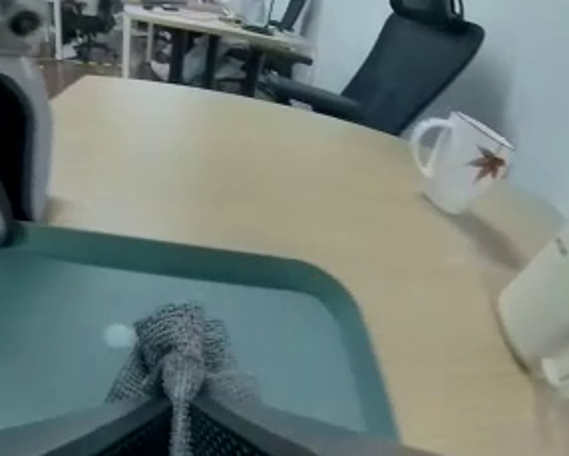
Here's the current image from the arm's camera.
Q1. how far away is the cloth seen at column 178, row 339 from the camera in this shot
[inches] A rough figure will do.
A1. 4 in

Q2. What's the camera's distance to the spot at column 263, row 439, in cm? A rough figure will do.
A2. 7 cm

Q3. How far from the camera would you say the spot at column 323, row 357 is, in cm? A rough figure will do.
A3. 15 cm

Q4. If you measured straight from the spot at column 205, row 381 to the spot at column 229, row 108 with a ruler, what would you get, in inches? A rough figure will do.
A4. 14 in

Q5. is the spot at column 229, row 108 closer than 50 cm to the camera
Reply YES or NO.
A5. YES

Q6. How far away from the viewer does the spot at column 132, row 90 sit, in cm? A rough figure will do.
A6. 34 cm

